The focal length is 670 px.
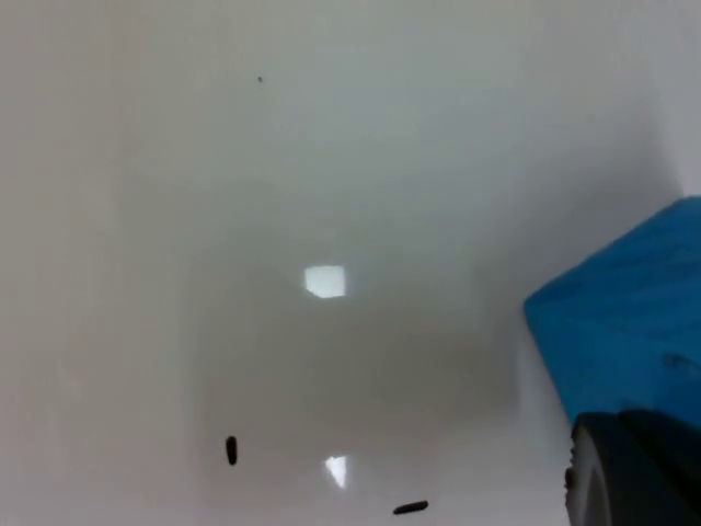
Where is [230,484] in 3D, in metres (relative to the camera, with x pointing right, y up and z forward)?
(-0.024, -0.041, 0.131)

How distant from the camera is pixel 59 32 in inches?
4.51

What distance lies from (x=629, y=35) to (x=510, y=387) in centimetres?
8.7

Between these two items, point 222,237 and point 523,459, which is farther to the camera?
point 523,459

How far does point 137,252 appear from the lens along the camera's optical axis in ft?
0.399

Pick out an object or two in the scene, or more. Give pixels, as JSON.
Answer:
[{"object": "blue cube", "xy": [623, 329]}]

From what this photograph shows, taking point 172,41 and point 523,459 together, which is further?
point 523,459

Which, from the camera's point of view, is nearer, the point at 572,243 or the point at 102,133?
the point at 102,133

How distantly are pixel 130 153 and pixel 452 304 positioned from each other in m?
0.073

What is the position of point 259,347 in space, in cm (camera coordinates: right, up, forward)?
(-1.9, -1.4, 13.1)

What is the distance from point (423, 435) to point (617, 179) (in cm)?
7.6

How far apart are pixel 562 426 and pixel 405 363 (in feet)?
0.144

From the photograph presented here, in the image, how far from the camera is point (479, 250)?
0.148 metres

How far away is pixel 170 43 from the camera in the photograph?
0.398 ft

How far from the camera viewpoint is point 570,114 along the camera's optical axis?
15.4 centimetres

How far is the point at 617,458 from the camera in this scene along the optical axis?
0.323 ft

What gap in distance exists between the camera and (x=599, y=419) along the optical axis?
0.372ft

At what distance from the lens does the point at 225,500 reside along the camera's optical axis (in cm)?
13.1
